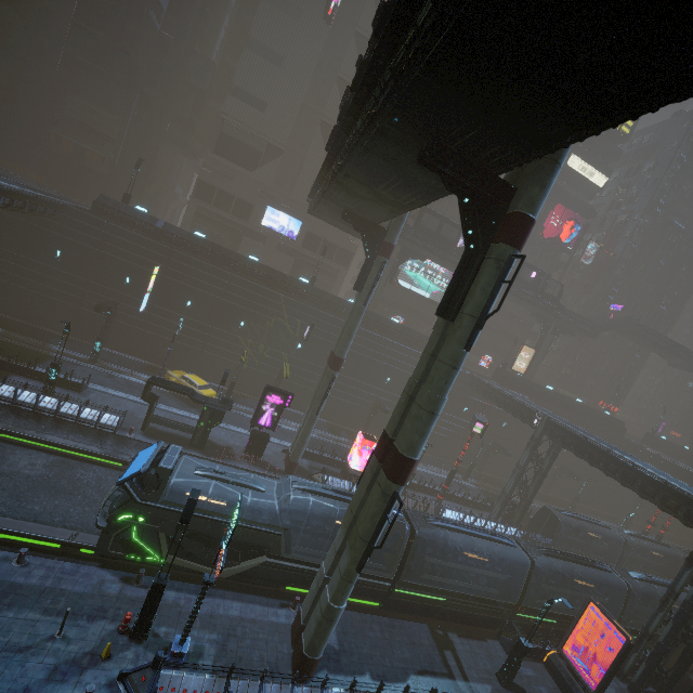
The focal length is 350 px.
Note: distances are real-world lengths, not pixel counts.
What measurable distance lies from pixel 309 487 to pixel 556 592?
65.4 feet

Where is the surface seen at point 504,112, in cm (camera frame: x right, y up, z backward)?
(388, 577, -852)

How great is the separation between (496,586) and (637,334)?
44540 mm

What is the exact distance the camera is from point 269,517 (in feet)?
55.1

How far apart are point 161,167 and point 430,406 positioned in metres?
57.6

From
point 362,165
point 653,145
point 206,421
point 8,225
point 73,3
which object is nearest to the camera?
point 362,165

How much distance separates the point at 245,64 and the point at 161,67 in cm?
1026

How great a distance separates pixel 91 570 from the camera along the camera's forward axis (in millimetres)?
14383

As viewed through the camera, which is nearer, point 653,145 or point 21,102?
point 21,102

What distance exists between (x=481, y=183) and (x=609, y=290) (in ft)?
197

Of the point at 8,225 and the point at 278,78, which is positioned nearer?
the point at 8,225

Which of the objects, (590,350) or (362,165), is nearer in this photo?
(362,165)

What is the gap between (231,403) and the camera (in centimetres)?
2581

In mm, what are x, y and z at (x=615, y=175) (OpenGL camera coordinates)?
(48632, 30823, -62625)

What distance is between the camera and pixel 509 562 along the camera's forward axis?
21.4 metres

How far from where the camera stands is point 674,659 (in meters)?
24.9

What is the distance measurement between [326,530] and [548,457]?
86.1 feet

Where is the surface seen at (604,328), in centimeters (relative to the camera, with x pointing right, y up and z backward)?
(3582, 248, -4806)

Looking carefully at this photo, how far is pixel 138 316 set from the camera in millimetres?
35281

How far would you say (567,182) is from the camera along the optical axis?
53.6m

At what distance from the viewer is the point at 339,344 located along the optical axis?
85.5 ft

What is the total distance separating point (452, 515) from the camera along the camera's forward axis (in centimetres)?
3103

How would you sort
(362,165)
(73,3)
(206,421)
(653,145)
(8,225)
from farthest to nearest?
1. (653,145)
2. (73,3)
3. (8,225)
4. (206,421)
5. (362,165)
